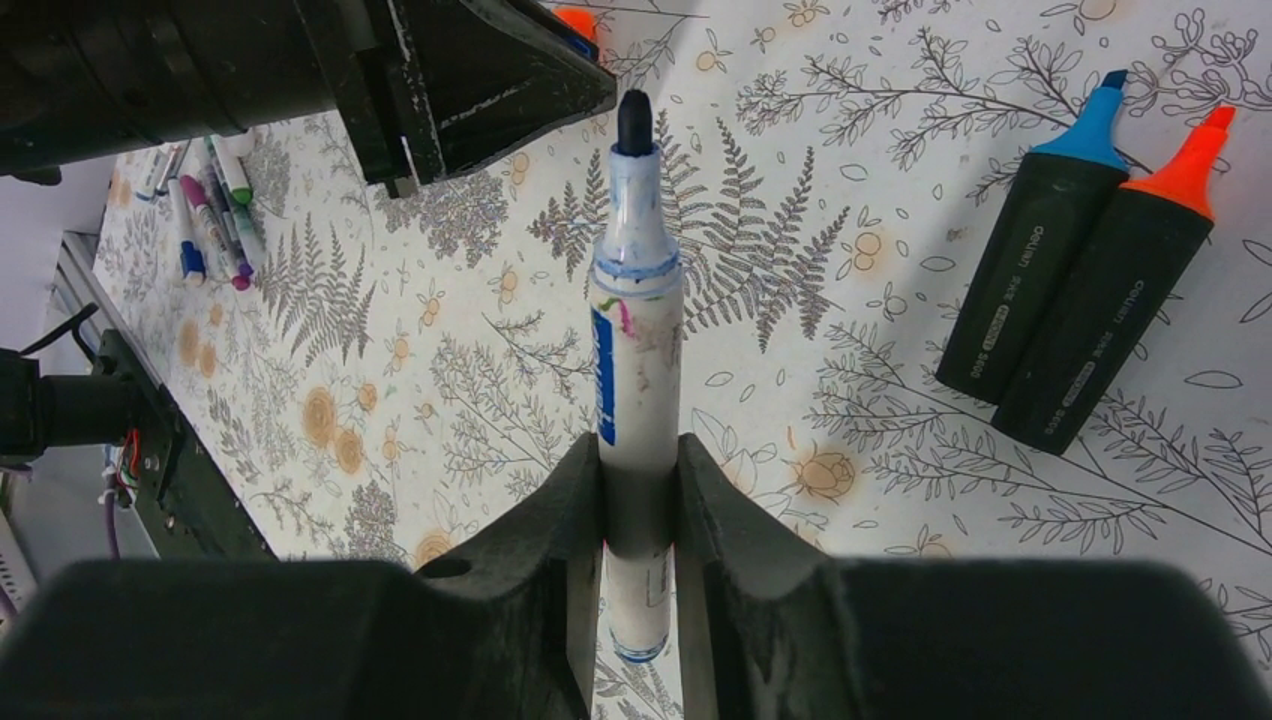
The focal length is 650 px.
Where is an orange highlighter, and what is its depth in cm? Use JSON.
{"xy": [1154, 224], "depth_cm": 16.9}
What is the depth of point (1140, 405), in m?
0.184
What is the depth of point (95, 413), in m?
0.561
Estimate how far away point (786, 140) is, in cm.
24.7
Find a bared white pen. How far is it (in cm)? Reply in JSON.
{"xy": [638, 273], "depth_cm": 9.7}
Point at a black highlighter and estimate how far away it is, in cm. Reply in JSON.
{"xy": [1071, 173], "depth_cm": 18.1}
